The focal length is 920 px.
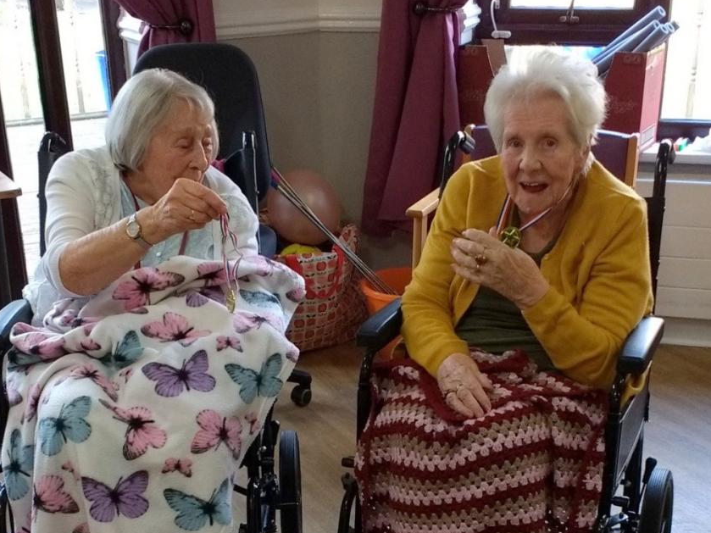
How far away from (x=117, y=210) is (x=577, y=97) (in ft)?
3.17

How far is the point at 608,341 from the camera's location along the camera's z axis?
5.66 feet

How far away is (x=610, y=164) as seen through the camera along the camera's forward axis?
87.9 inches

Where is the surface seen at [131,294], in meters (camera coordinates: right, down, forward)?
(-0.43, 0.05, 1.77)

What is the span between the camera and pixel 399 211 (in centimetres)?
322

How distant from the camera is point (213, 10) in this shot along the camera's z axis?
3072 millimetres

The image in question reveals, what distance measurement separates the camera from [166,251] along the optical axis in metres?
1.95

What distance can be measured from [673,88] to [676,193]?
0.49 metres

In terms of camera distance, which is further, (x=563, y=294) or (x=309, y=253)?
(x=309, y=253)

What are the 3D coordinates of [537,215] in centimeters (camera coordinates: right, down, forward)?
(37, -10, 186)

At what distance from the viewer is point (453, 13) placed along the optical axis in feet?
10.3

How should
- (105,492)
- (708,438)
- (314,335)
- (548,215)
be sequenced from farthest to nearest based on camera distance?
1. (314,335)
2. (708,438)
3. (548,215)
4. (105,492)

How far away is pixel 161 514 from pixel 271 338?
1.28ft

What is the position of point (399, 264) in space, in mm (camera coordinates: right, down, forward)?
(169, -6, 3544)

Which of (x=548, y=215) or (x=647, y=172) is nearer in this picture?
(x=548, y=215)

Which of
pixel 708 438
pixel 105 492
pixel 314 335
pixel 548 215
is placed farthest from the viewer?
pixel 314 335

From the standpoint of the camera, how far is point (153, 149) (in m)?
1.91

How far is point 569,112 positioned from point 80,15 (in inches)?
88.5

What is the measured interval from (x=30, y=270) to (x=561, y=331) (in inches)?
95.2

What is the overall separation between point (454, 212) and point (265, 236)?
94 centimetres

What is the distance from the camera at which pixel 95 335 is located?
171cm

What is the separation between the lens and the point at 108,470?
1571mm
